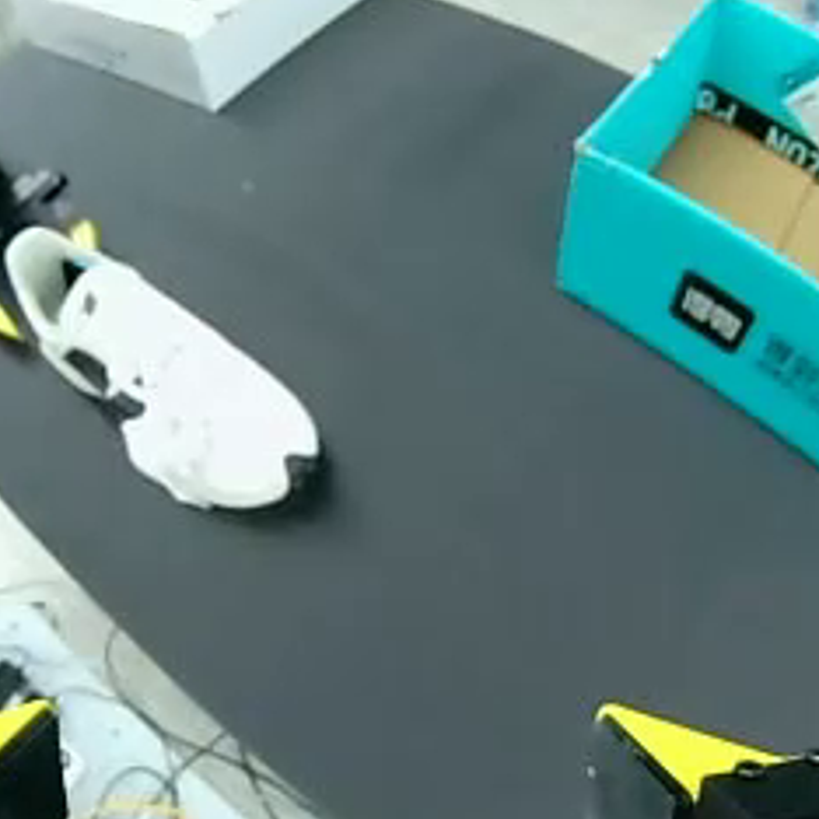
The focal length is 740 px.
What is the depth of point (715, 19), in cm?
51.1
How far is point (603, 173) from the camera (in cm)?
42.6
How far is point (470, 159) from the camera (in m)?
0.63
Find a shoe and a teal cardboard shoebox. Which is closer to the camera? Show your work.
Shoe: at (222, 435), depth ≈ 48.2 cm
Teal cardboard shoebox: at (789, 225), depth ≈ 55.1 cm
Depths: 48.2 < 55.1
Closer to the camera: shoe
